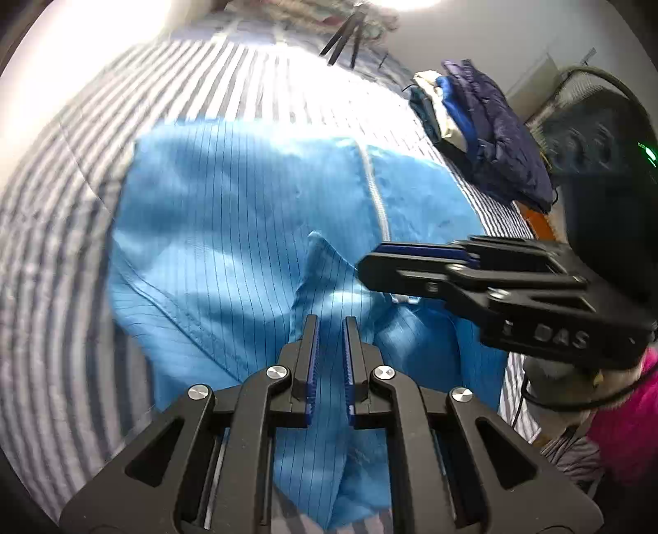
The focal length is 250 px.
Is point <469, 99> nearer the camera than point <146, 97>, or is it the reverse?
Point <146, 97>

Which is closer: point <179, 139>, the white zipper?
Point <179, 139>

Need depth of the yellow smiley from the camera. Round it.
Not in this picture

